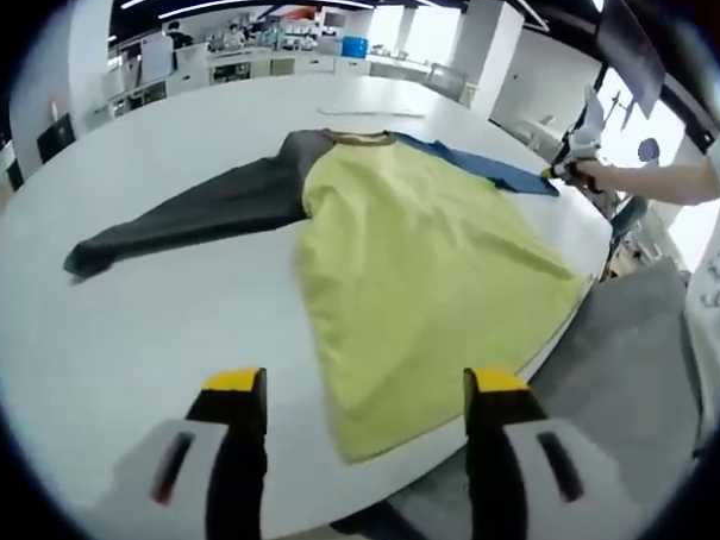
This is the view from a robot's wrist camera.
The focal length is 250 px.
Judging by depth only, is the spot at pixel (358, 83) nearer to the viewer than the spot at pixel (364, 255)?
no
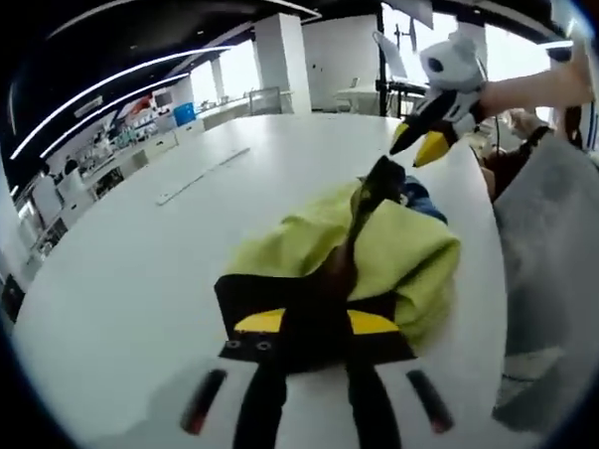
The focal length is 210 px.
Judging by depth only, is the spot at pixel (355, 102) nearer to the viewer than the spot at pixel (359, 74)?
yes
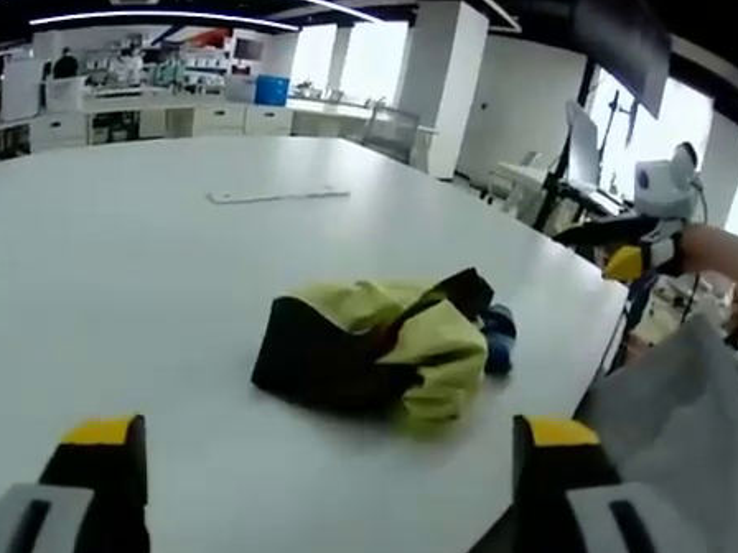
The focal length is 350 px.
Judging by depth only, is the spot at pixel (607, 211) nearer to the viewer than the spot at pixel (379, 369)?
no
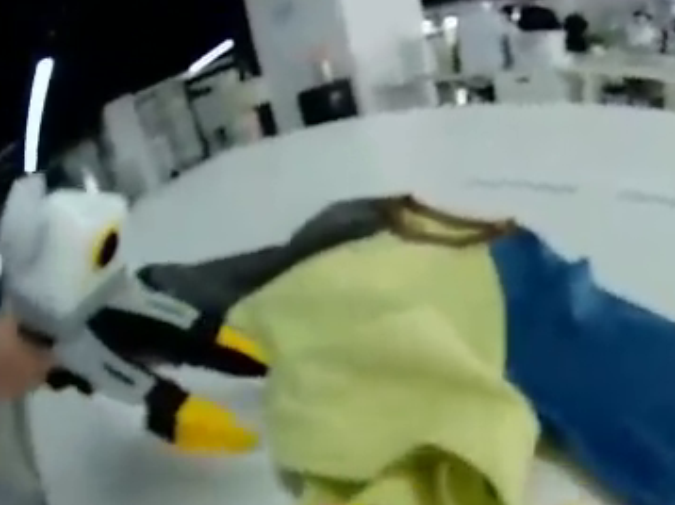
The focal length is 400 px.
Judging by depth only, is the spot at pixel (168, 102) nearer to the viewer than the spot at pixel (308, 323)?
no
